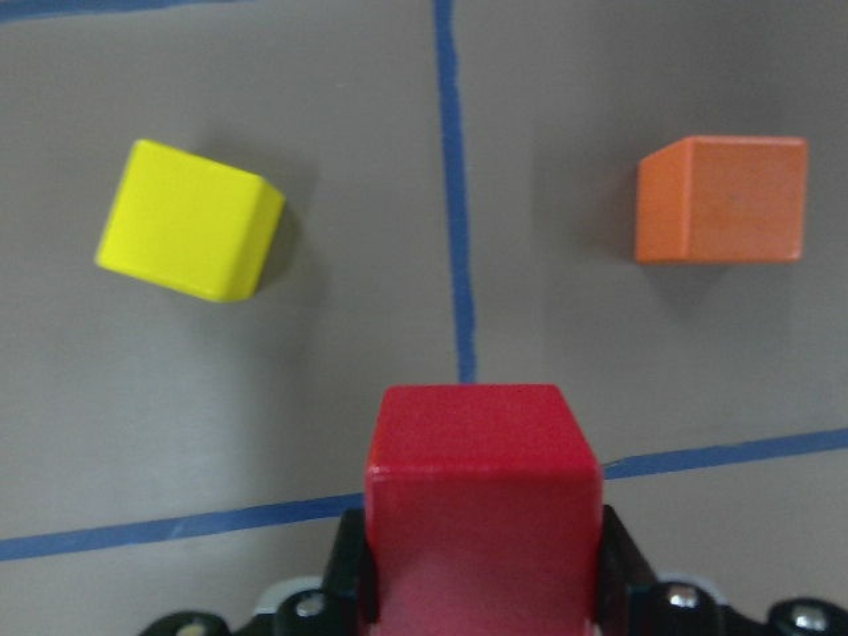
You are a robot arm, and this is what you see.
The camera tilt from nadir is 6 deg.
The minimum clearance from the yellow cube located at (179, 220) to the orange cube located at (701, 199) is 6 in.
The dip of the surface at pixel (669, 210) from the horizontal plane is 88 deg.
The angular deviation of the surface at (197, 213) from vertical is 88 deg.
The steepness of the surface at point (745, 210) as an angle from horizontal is 3 deg.
